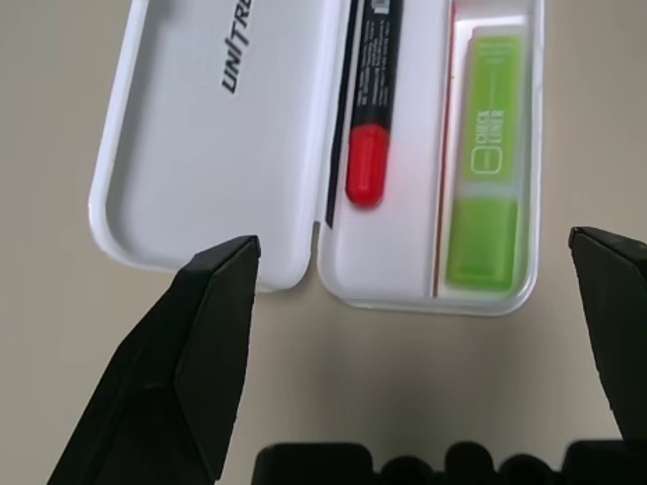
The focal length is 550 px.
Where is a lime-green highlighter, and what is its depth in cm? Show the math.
Pixel: (485, 228)
Edges: (459, 155), (519, 160)
Apparent size = √((519 − 459)² + (160 − 155)²) = 60 px
Actual size ≈ 2.5 cm
Depth = focal length × actual size / apparent size = 550 × 2.5 / 60 = 22.9 cm
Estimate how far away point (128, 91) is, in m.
0.18
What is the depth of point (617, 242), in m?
0.11
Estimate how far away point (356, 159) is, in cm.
23.4
